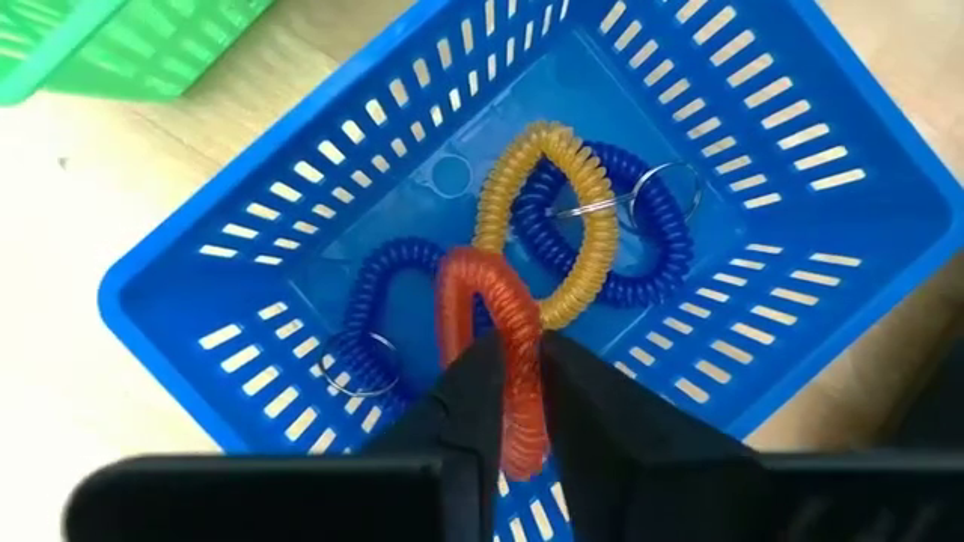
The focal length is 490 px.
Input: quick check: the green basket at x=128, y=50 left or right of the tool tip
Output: left
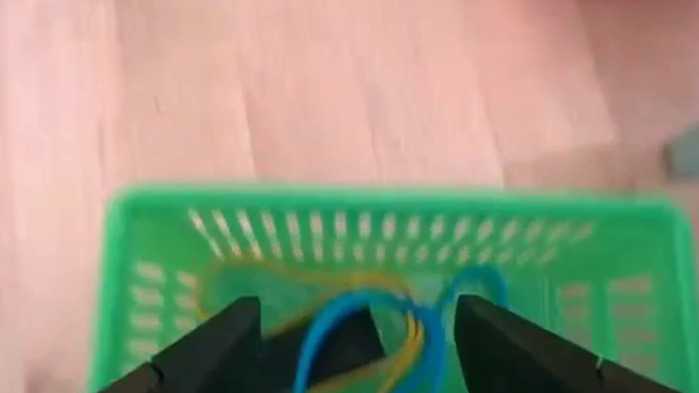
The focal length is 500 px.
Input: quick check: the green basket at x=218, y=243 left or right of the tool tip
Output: left
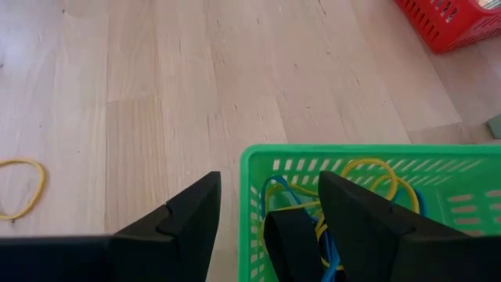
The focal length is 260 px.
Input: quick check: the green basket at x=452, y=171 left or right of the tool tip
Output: right
